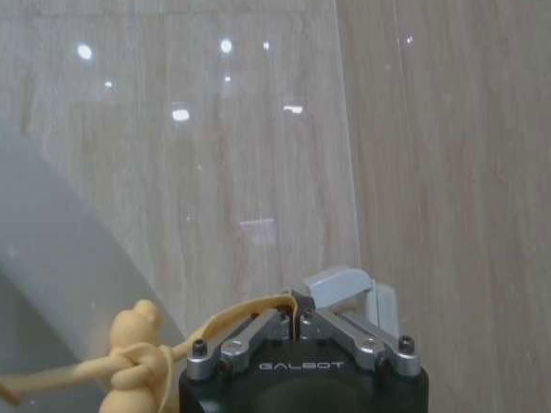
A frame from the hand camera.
<question>Where along the depth axis is the spot at pixel (241, 207), counting from the camera? No need to be exact. Answer in a sentence.</question>
<answer>The camera is 603 millimeters from the spot at pixel (241, 207).</answer>
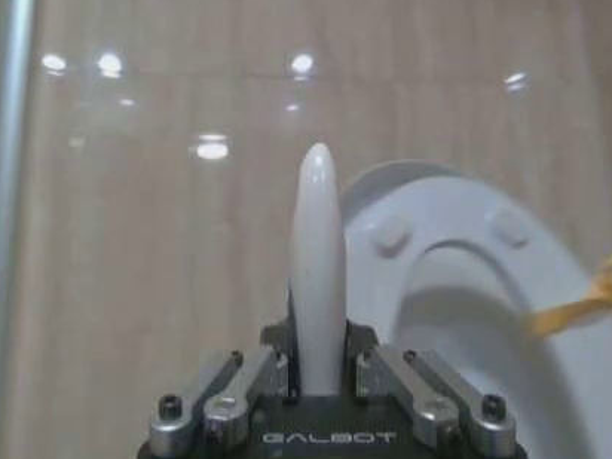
<question>Where along the depth axis is the spot at pixel (193, 112), counting from the camera? No need to be exact. Answer in a sentence.</question>
<answer>The camera is 883 millimeters from the spot at pixel (193, 112).</answer>
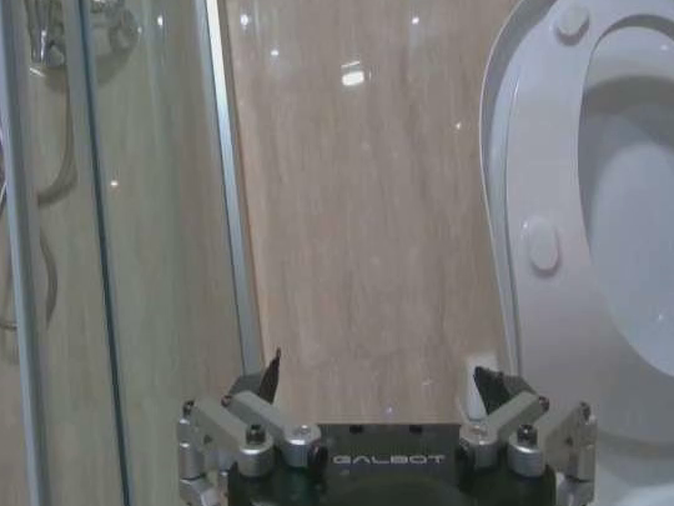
<question>Where along the depth axis is the spot at pixel (338, 90), counting from the camera? No need to be exact. Answer in a sentence.</question>
<answer>The camera is 853 millimeters from the spot at pixel (338, 90).</answer>
